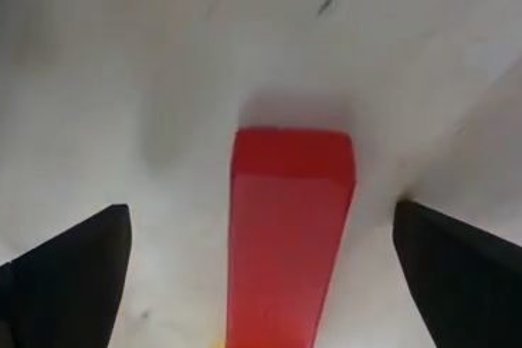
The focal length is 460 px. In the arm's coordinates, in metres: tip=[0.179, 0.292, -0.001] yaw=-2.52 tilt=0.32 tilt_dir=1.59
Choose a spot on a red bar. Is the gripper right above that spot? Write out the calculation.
Red bar: pixel (287, 239)
Where the gripper would land: (262, 225)
Offset right in the picture ~ 0.006 m
Offset up in the picture ~ 0.005 m, after correcting for the viewing angle (in raw pixels, the point is below the landing spot)
Picture right, in the arm's axes = (cos(yaw), sin(yaw)) = (cos(-2.52), sin(-2.52)) = (-0.813, -0.582)
Picture up, in the arm's axes = (-sin(yaw), cos(yaw)) = (0.582, -0.813)
Move = offset right * picture right + offset up * picture up = 0.006 * (-0.813, -0.582) + 0.005 * (0.582, -0.813) = (-0.002, -0.008) m
New position = tip + move = (0.179, 0.292) + (-0.002, -0.008) = (0.177, 0.284) m
Length of the move = sqrt((-0.002)**2 + (-0.008)**2) = 0.008 m
Lined up (within 0.02 m)? 0.008 < 0.02, so yes
